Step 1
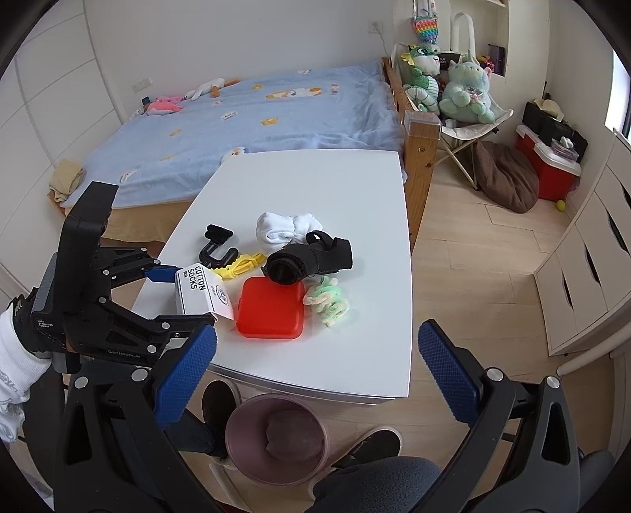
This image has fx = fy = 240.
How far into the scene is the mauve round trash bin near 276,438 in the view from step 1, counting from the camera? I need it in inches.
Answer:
19
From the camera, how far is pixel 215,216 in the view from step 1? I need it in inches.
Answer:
14
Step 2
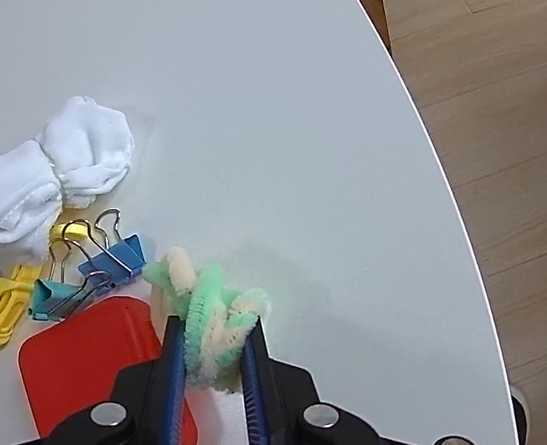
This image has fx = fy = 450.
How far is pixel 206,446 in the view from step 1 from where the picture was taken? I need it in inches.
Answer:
14
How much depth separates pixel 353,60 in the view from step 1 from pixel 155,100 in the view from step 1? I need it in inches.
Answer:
10
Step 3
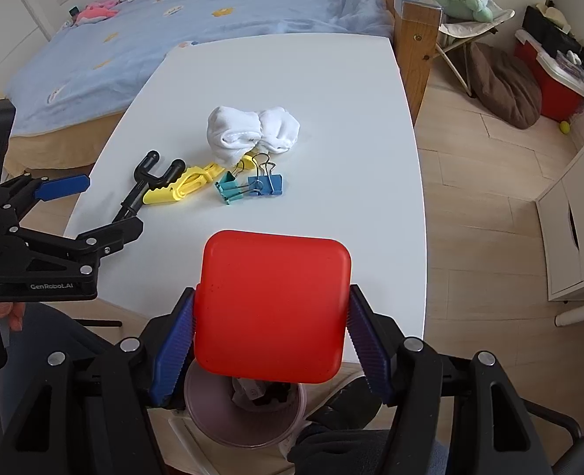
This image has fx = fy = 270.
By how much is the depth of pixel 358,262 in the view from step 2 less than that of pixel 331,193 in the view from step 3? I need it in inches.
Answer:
2
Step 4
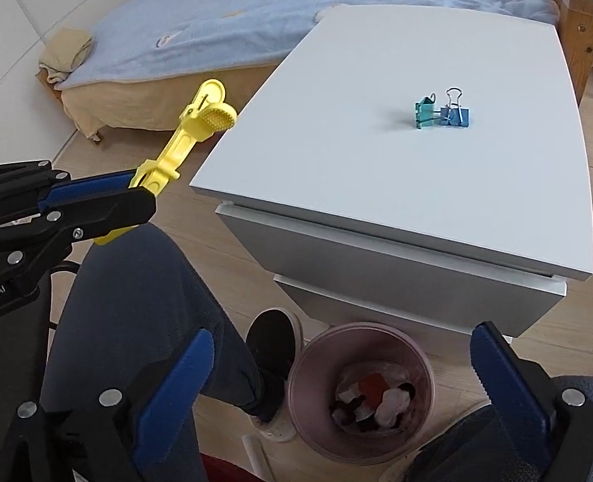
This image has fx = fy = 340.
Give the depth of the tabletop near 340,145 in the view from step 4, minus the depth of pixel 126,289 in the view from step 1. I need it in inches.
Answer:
-24
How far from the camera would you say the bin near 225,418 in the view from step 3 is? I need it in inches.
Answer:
18
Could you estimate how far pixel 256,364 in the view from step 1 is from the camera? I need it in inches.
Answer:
8
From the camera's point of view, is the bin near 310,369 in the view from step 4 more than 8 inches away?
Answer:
Yep.
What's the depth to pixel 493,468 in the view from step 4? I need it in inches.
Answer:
5
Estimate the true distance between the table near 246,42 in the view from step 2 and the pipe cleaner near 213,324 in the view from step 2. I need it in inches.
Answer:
5
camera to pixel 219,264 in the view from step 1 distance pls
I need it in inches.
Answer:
11
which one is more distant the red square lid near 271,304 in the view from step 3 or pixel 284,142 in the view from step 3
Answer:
pixel 284,142 in the view from step 3
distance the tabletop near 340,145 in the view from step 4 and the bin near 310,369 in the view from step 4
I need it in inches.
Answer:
14
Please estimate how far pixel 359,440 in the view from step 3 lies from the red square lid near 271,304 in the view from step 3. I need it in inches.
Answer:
7
